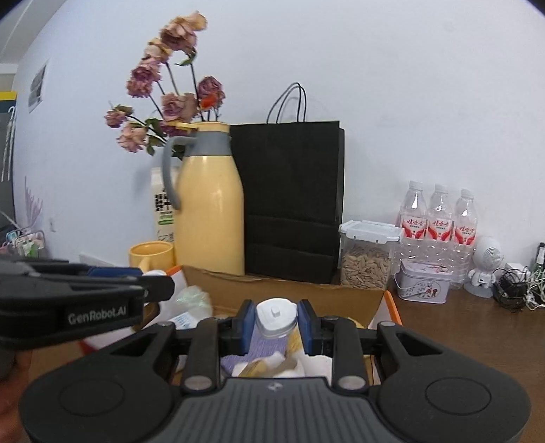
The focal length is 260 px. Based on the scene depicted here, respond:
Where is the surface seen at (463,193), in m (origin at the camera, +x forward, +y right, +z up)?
(0.464, 0.419, 0.073)

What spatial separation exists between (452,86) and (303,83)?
364mm

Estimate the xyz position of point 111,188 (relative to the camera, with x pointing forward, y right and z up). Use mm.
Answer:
(886, -632, 144)

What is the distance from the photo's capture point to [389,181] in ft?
1.79

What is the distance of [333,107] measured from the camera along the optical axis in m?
0.56

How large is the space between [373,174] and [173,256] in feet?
1.52

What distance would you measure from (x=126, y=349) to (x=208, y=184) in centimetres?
38.7

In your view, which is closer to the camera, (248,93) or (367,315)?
(367,315)

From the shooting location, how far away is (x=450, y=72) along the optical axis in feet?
1.43

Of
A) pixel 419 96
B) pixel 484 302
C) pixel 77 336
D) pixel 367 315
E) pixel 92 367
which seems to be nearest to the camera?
pixel 92 367

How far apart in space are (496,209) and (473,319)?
28.4 cm

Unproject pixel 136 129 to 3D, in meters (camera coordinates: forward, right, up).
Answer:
(0.510, -0.306, 0.213)

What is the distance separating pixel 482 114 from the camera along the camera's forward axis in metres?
0.43

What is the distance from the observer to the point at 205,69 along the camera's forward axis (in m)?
0.66

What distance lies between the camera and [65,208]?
42.36 inches

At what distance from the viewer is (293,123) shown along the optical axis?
0.50m

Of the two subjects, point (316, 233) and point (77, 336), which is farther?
point (316, 233)

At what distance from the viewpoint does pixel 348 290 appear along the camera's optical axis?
34.4 cm

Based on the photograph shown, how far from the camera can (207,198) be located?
436mm

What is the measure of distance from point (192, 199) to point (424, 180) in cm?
48.7

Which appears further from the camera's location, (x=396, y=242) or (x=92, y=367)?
(x=396, y=242)

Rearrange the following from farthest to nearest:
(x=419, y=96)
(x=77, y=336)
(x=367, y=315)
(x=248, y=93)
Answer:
1. (x=248, y=93)
2. (x=419, y=96)
3. (x=367, y=315)
4. (x=77, y=336)

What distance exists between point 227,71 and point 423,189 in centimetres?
58.4
